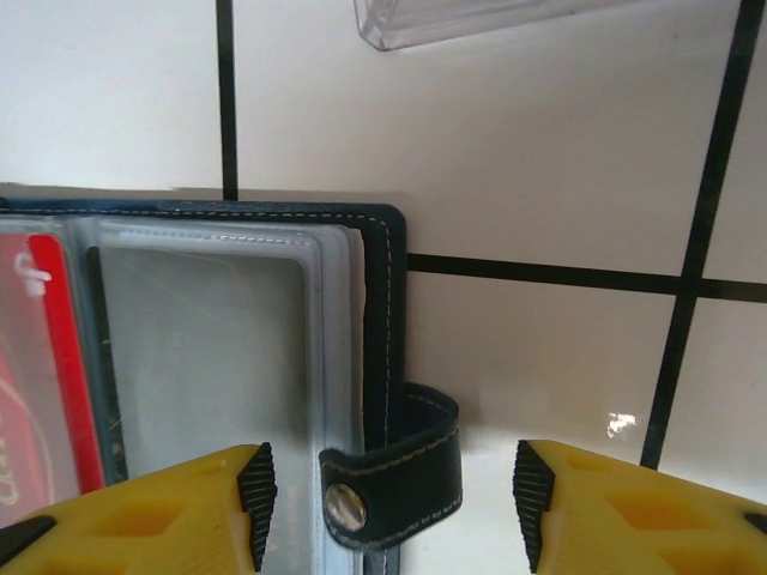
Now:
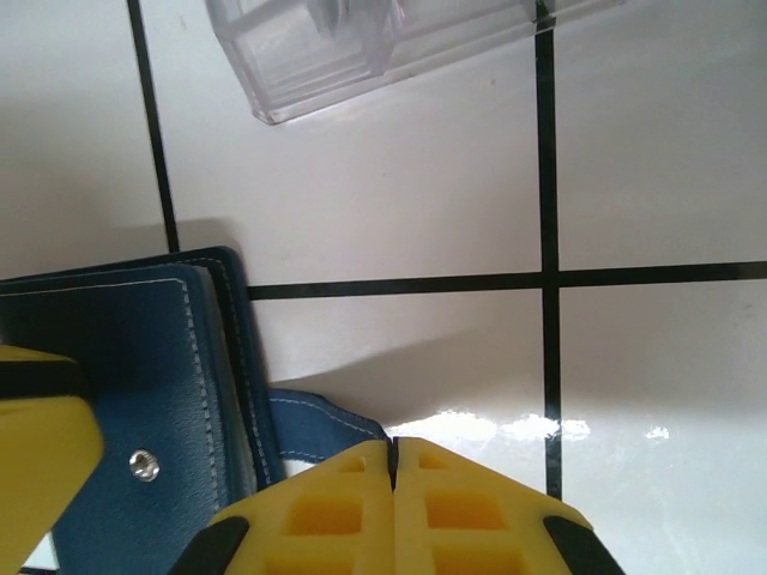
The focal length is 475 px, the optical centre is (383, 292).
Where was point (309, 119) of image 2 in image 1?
[430, 50]
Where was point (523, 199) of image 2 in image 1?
[678, 187]
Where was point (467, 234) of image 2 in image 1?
[601, 219]
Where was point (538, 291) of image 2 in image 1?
[672, 298]
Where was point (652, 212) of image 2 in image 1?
out of view
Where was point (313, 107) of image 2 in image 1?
[438, 35]
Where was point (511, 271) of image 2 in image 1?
[643, 270]
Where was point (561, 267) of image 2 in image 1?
[705, 274]
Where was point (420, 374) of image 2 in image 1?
[508, 373]
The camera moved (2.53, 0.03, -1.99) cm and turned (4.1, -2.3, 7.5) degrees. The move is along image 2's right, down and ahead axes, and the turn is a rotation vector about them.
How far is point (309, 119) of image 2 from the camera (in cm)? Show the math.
In image 1: (430, 50)
Lens distortion: small
Without the rotation = (430, 50) rotated by (-4.1, 2.3, -7.5) degrees = (418, 85)
Parallax in x = 418 - 309 = 109 px
Pixels from centre = 418 - 383 = 35 px
Depth = (focal length * move right - pixels from centre * move ahead) / parallax = (475 * 2.53 - 35 * (-1.99)) / 109 = (1201.75 - (-69.65)) / 109 = 1271.4 / 109 = 11.7 cm
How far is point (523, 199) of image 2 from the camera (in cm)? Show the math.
In image 1: (678, 187)
Lens distortion: small
Without the rotation = (678, 187) rotated by (-4.1, 2.3, -7.5) degrees = (686, 181)
Parallax in x = 686 - 523 = 163 px
Pixels from centre = 686 - 383 = 303 px
Depth = (focal length * move right - pixels from centre * move ahead) / parallax = (475 * 2.53 - 303 * (-1.99)) / 163 = (1201.75 - (-602.97)) / 163 = 1804.72 / 163 = 11.1 cm
